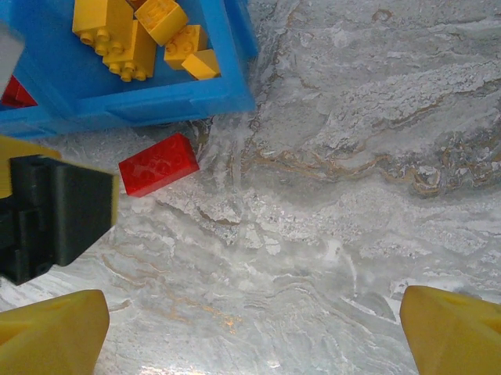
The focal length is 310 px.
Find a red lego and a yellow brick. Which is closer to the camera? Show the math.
Red lego: pixel (169, 160), depth ≈ 25.8 cm
Yellow brick: pixel (102, 21), depth ≈ 23.3 cm
Depths: 23.3 < 25.8
Closer to the camera: yellow brick
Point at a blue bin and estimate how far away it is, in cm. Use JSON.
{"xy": [79, 97], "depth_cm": 24.8}
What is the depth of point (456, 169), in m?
0.22
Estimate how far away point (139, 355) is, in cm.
25.9
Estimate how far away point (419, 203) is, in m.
0.22
